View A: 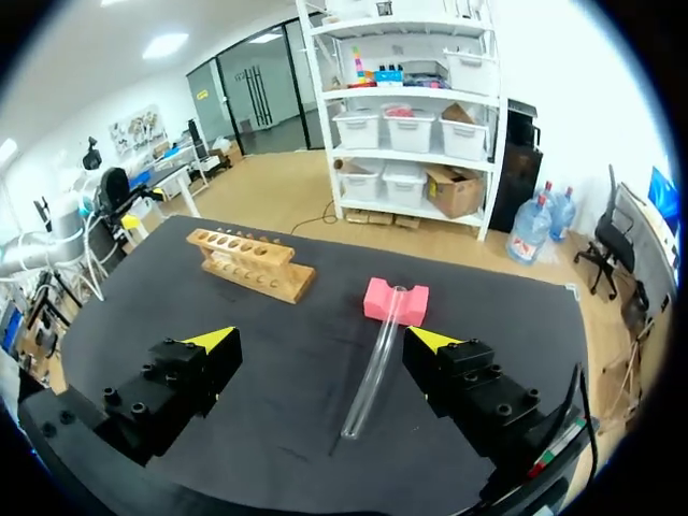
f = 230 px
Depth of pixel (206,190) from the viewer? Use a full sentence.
The camera's distance to pixel (206,190) comes out to 305 cm.
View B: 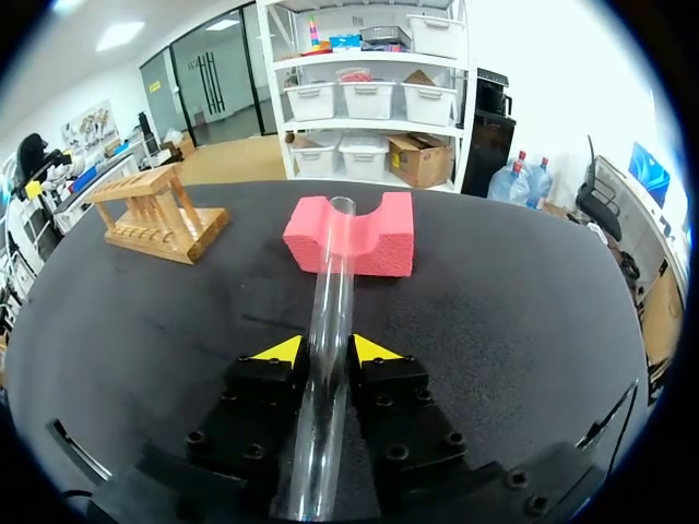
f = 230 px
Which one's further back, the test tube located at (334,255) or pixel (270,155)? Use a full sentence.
Between the test tube located at (334,255) and pixel (270,155), the greater distance from the camera belongs to pixel (270,155).
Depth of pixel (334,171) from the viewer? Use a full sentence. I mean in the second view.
The estimated depth of pixel (334,171) from the camera is 150 cm.
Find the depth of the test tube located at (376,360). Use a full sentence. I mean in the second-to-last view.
The camera's distance to the test tube located at (376,360) comes out to 25 cm.
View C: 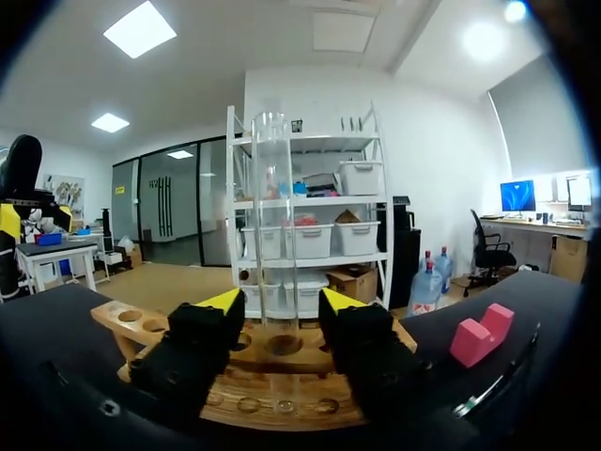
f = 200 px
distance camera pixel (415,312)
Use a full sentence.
The distance from the camera to pixel (415,312) is 119 cm.
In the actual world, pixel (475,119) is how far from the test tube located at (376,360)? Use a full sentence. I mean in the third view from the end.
The estimated distance from the test tube located at (376,360) to pixel (475,119) is 166 cm.
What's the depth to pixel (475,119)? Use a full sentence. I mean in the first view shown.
The image puts pixel (475,119) at a depth of 114 cm.
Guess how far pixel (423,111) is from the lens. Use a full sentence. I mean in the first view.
The range from the camera to pixel (423,111) is 126 cm.
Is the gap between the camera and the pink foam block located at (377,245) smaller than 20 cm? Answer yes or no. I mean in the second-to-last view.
Yes
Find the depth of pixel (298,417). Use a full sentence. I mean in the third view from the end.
The range from the camera to pixel (298,417) is 21 cm.
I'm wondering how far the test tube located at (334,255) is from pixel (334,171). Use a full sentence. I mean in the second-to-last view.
The distance separating pixel (334,171) and the test tube located at (334,255) is roughly 148 cm.
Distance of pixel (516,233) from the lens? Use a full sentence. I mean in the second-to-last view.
Along the camera's viewing axis, pixel (516,233) is 18 cm out.
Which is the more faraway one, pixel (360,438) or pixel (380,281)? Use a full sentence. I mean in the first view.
Of pixel (360,438) and pixel (380,281), the more distant from the viewpoint is pixel (380,281).
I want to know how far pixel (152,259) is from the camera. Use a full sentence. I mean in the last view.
The estimated depth of pixel (152,259) from the camera is 335 cm.
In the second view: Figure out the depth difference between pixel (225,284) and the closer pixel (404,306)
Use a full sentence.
Depth-wise, pixel (225,284) exceeds pixel (404,306) by 2 cm.
